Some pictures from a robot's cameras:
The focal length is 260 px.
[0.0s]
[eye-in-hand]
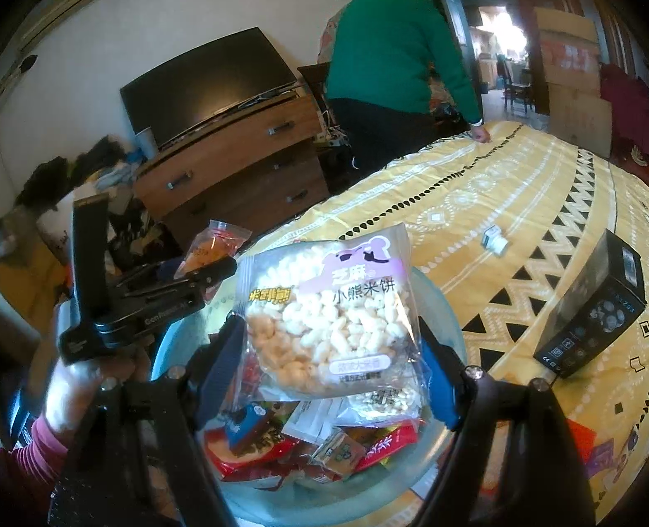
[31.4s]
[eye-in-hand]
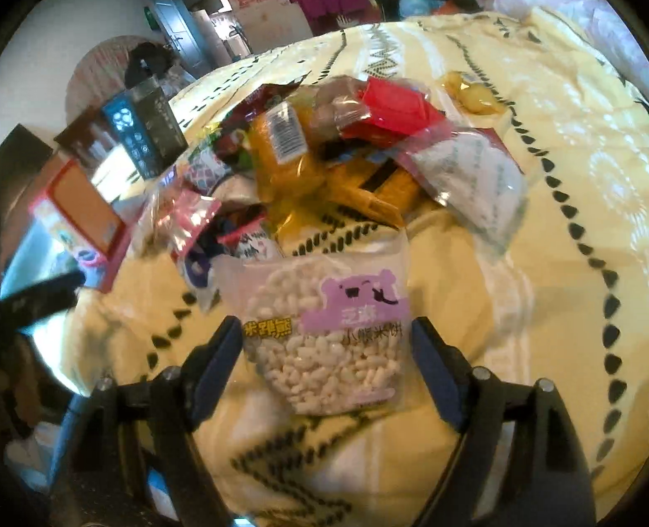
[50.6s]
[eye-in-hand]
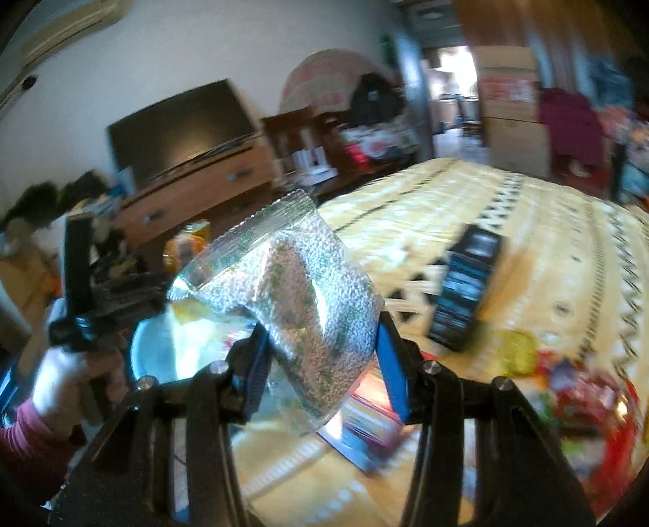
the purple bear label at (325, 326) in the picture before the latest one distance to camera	10.8 cm
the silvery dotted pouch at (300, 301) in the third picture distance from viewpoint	9.9 cm
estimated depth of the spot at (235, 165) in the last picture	106.8 cm
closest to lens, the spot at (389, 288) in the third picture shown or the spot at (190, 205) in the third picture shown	The spot at (389, 288) in the third picture shown
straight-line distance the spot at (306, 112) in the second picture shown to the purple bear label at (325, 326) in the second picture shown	15.2 cm
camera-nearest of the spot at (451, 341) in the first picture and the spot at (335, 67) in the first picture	The spot at (451, 341) in the first picture
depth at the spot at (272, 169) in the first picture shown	108.5 cm
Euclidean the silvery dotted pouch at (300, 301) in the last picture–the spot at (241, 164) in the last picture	115.7 cm
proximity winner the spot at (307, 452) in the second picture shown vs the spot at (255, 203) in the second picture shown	The spot at (307, 452) in the second picture shown
